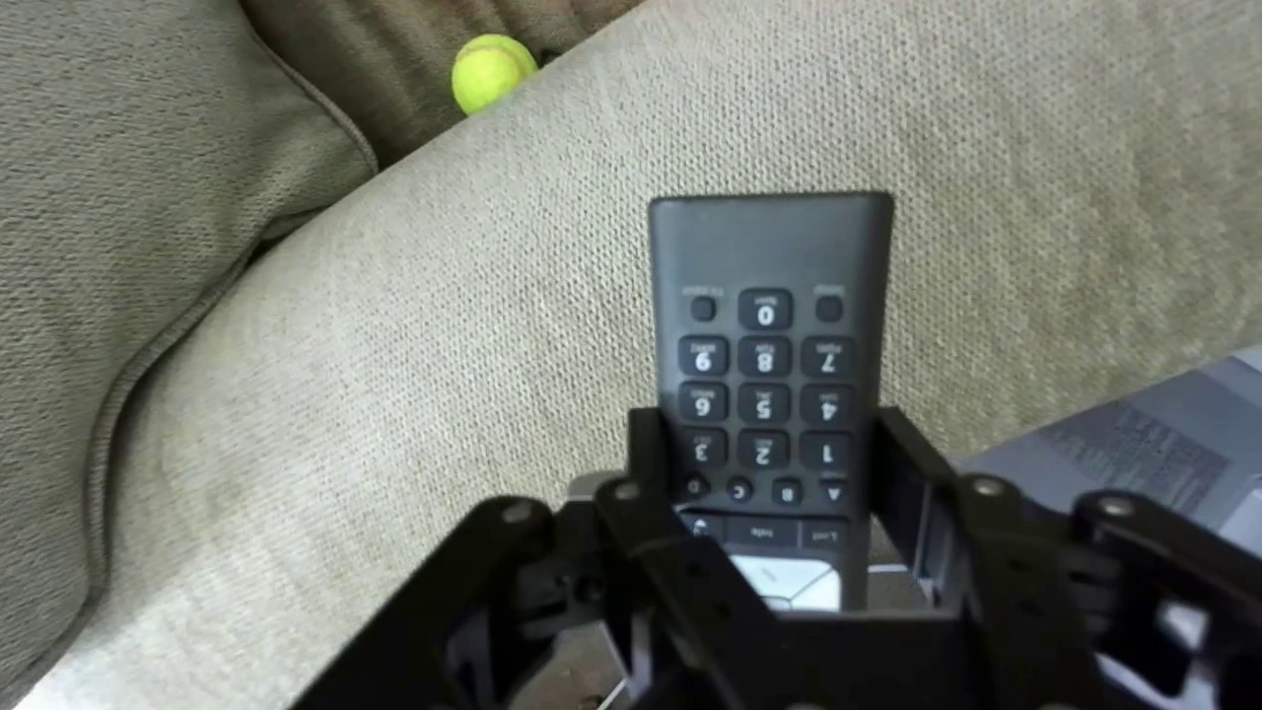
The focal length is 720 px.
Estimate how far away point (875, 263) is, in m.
0.142
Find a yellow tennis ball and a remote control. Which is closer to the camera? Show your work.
Yellow tennis ball: pixel (493, 67), depth ≈ 47.4 cm
Remote control: pixel (769, 259), depth ≈ 14.3 cm
Comparison: 14.3 < 47.4
Answer: remote control
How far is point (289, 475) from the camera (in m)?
0.343
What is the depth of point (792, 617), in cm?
9.8
